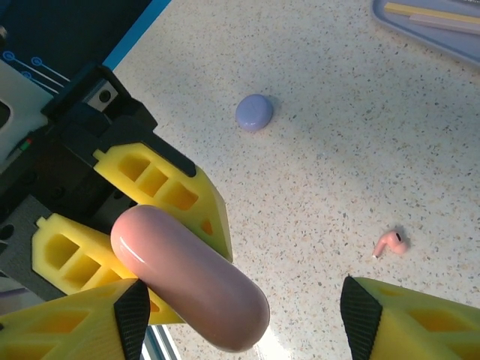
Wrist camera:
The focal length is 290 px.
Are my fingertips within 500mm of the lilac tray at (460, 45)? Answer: Yes.
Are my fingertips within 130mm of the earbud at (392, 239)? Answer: No.
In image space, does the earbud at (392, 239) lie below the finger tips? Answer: No.
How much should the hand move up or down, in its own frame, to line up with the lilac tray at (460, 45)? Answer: 67mm up.
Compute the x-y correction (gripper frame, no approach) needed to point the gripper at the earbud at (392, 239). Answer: 135mm right; 91mm down.
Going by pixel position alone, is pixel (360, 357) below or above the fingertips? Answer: Below.
